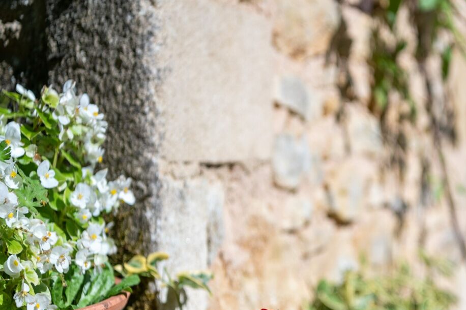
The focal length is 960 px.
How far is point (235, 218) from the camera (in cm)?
161.1
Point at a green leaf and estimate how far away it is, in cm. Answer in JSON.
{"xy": [97, 286], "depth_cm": 128.4}
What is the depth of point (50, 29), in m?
1.392
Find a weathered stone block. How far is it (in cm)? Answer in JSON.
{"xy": [187, 253], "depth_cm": 143.2}
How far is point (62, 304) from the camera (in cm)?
123.3
